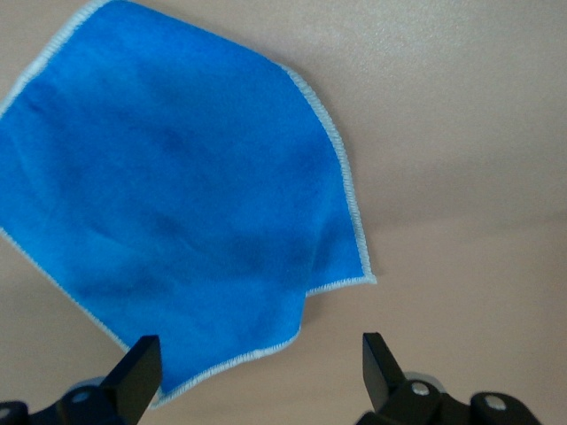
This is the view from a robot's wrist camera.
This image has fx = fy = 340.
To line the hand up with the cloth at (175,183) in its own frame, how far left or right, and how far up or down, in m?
Left 0.060 metres, up 0.072 metres
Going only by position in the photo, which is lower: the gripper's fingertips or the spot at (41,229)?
The gripper's fingertips
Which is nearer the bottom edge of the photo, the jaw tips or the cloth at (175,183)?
The jaw tips
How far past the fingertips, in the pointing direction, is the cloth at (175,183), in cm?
6.9 centimetres
